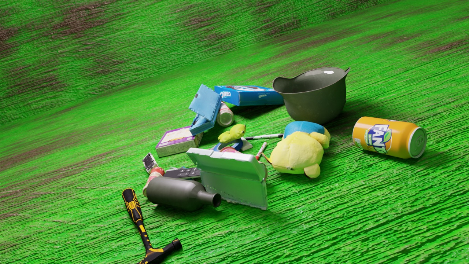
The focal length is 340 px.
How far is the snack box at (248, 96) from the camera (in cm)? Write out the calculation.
Opposite edges: (221, 95), (281, 96)
Actual span across the line of sight ≈ 24.0 cm
Span in pixels = √((281 - 221)² + (96 - 95)²) = 60 px
Depth = focal length × actual span / span in pixels = 340 × 24.0 / 60 = 136.0 cm
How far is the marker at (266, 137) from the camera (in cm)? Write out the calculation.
Opposite edges: (245, 138), (283, 135)
Actual span across the line of sight ≈ 11.8 cm
Span in pixels = √((283 - 245)² + (138 - 135)²) = 38 px
Depth = focal length × actual span / span in pixels = 340 × 11.8 / 38 = 105.6 cm
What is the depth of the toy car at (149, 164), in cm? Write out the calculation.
Opposite edges: (149, 152), (156, 167)
Actual span across the line of sight ≈ 5.2 cm
Span in pixels = √((156 - 149)² + (167 - 152)²) = 17 px
Depth = focal length × actual span / span in pixels = 340 × 5.2 / 17 = 104.0 cm
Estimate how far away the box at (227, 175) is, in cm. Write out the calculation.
Opposite edges: (190, 158), (266, 168)
Actual span across the line of sight ≈ 17.3 cm
Span in pixels = √((266 - 190)² + (168 - 158)²) = 77 px
Depth = focal length × actual span / span in pixels = 340 × 17.3 / 77 = 76.4 cm
